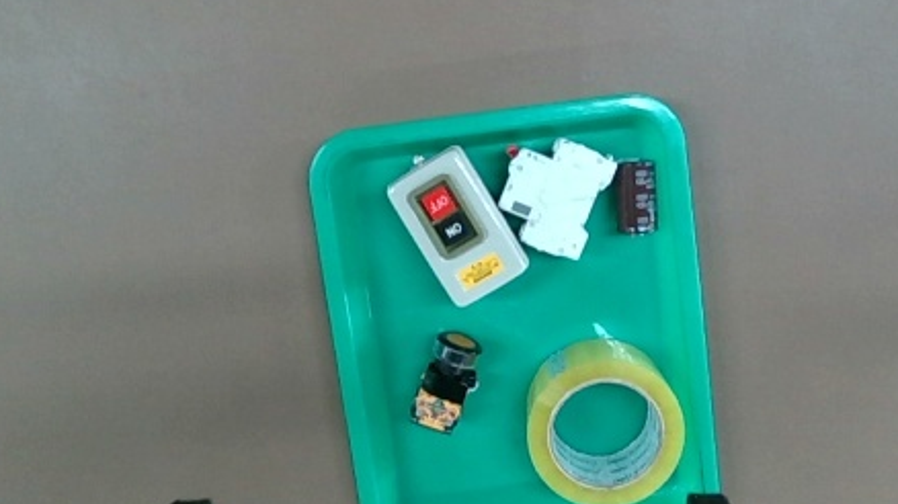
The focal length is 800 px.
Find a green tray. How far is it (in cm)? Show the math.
Position in the image: (450, 500)
Edge pixels: (338, 357), (702, 311)
Apparent size = √((702 − 338)² + (357 − 311)²) = 367 px
True size ≈ 26.2 cm
Distance from the camera = focal length × true size ÷ apparent size = 800 × 26.2 ÷ 367 = 57.1 cm
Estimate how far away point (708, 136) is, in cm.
57.5
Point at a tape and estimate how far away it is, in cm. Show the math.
Position in the image: (609, 480)
Edge pixels: (527, 423), (683, 423)
Apparent size = 683 − 527 = 156 px
True size ≈ 10.8 cm
Distance from the camera = focal length × true size ÷ apparent size = 800 × 10.8 ÷ 156 = 55.4 cm
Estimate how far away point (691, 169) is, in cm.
57.8
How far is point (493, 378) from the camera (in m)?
0.59
